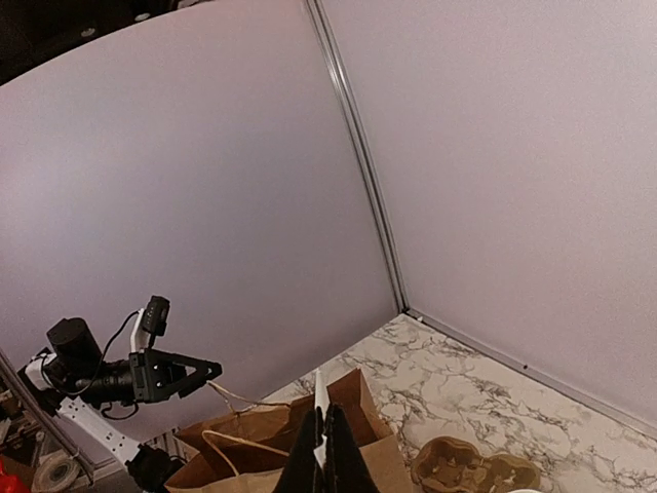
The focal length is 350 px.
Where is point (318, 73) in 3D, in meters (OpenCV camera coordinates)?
(-0.003, -0.423, 0.815)

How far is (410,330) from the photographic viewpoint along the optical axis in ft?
3.007

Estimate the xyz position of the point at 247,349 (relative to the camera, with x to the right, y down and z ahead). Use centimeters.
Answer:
(-18.3, 26.9, 85.9)

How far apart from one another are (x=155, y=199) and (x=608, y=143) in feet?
2.681

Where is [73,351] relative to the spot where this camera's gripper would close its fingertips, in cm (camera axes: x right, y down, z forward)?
(-31.3, 8.5, 26.5)

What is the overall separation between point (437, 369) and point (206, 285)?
0.566 m

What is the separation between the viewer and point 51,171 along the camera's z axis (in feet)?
1.895

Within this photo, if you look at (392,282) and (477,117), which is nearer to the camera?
(477,117)

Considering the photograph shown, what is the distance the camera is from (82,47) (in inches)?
21.68

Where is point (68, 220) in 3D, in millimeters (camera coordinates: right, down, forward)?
(-528, -49, 613)

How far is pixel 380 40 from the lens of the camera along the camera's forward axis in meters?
0.660

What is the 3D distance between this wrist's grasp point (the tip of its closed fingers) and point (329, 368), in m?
0.827

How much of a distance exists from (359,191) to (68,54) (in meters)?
0.786

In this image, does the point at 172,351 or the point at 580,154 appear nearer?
the point at 580,154

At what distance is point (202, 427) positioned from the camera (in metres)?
0.382

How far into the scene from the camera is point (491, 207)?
609 millimetres

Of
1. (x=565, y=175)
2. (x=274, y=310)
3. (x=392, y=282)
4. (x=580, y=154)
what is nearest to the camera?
(x=580, y=154)

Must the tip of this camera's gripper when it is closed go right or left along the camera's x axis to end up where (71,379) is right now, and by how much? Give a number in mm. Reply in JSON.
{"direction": "left", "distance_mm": 346}

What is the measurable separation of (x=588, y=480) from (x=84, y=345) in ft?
2.549

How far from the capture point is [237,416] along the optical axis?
1.302 ft

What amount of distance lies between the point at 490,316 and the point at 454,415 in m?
0.238

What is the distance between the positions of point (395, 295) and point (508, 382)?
17.94 inches

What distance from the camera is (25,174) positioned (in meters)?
0.548

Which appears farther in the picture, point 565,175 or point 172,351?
point 172,351

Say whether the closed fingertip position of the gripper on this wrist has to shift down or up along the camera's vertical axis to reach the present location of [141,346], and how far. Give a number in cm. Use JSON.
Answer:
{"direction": "down", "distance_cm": 8.4}

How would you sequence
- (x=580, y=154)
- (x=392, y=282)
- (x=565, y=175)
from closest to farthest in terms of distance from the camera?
(x=580, y=154) → (x=565, y=175) → (x=392, y=282)

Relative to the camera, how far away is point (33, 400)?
0.582 metres
